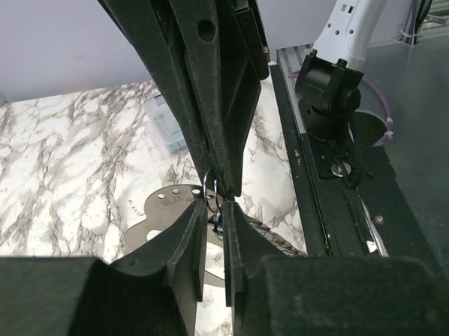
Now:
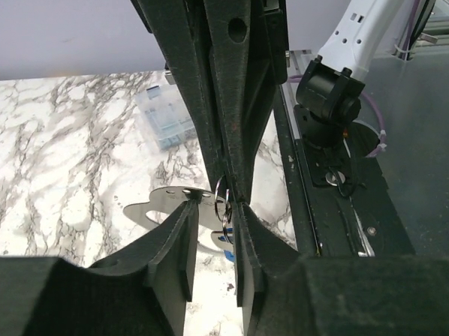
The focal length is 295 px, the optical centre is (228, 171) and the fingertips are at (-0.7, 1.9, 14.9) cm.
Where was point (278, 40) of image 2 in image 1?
[253, 37]
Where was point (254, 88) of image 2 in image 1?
[235, 84]
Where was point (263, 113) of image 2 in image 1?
[249, 108]
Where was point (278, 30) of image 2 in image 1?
[251, 27]
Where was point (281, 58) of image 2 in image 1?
[260, 53]
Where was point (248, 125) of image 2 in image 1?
[231, 120]
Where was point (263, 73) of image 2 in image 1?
[243, 70]
